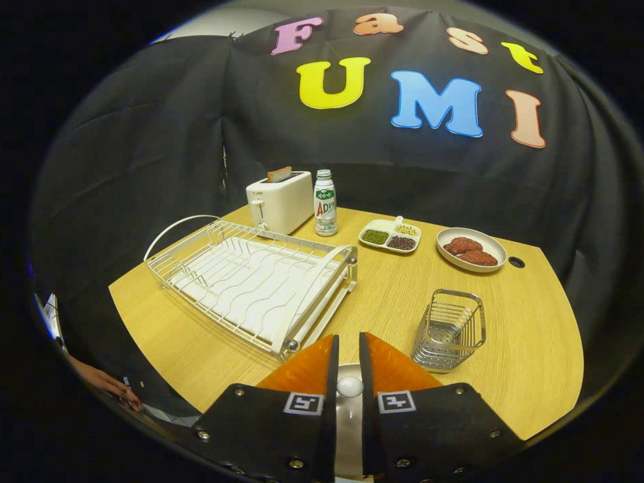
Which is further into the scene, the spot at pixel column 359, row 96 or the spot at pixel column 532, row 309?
spot at pixel column 359, row 96
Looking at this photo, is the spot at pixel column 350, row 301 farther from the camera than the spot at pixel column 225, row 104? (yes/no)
No
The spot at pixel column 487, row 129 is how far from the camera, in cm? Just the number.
52.8
